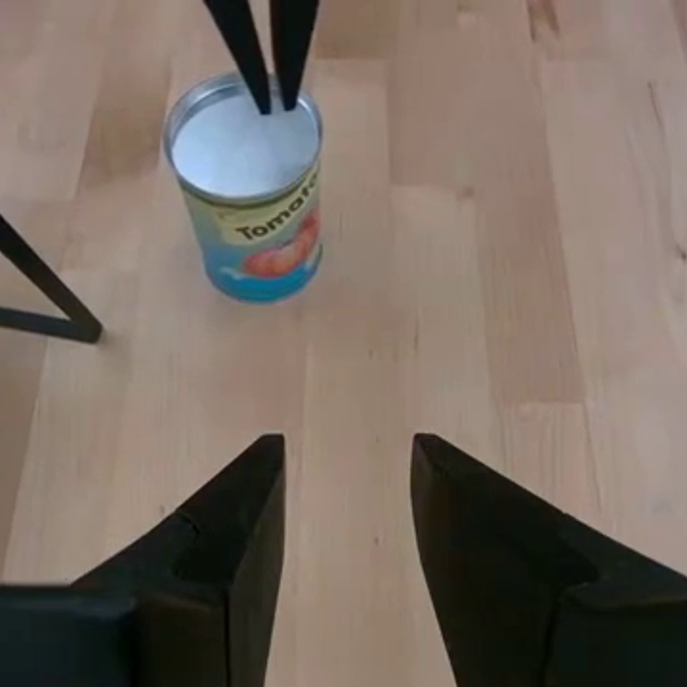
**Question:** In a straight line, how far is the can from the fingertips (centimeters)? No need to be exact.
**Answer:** 18 cm

